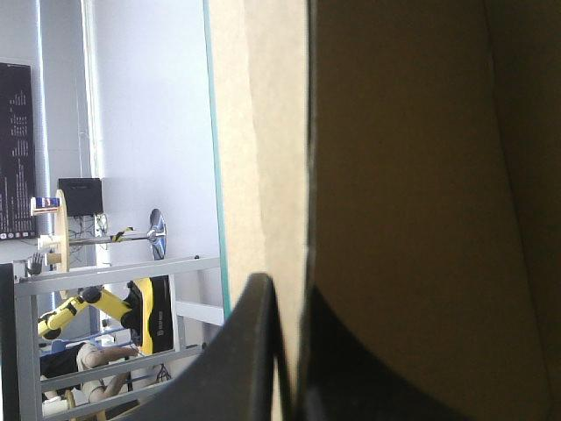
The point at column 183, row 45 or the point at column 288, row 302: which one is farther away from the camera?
point at column 183, row 45

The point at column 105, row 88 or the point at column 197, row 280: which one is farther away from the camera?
point at column 105, row 88

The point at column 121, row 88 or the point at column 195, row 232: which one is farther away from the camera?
point at column 121, row 88

